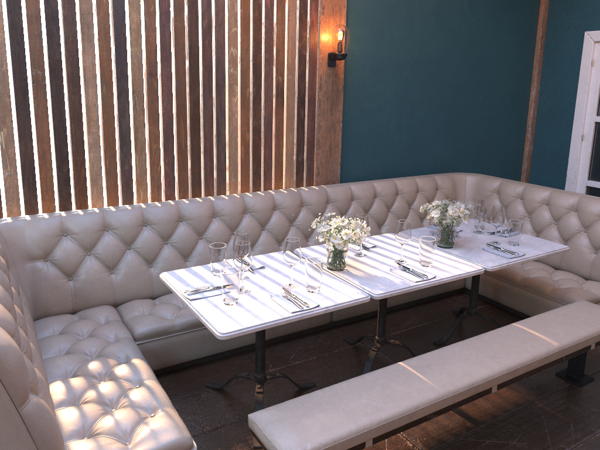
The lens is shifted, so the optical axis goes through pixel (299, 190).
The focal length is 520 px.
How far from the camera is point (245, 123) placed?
3815mm

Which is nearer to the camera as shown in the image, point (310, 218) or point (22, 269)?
point (22, 269)

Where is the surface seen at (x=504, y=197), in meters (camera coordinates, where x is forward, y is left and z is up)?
(4.50, -1.77, -0.06)

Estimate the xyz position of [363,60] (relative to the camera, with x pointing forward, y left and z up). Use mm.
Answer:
(4319, -530, 1083)

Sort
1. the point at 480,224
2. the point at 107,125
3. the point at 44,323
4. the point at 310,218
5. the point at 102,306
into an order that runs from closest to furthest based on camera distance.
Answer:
the point at 44,323 < the point at 102,306 < the point at 107,125 < the point at 480,224 < the point at 310,218

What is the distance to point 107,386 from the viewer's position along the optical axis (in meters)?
2.31

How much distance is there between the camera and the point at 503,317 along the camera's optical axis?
3.83 meters

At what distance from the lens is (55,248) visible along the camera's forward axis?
306 cm

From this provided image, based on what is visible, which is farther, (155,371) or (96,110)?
(96,110)

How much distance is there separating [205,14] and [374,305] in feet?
7.69

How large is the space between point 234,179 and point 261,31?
109 cm

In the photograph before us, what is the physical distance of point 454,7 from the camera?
474 cm

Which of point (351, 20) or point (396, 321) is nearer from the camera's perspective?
point (396, 321)

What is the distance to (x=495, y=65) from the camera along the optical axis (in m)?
5.18

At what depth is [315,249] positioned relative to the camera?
3.16 meters

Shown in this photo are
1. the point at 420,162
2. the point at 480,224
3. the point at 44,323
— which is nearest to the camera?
the point at 44,323

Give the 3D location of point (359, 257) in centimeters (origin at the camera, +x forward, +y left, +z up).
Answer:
(303, -35, -39)

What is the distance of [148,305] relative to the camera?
319 cm

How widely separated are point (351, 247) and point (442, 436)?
3.75 feet

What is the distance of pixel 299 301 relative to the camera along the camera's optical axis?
2.38 metres

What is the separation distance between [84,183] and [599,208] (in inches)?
143

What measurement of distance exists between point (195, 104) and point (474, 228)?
2150 millimetres

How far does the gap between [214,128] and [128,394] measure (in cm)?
197
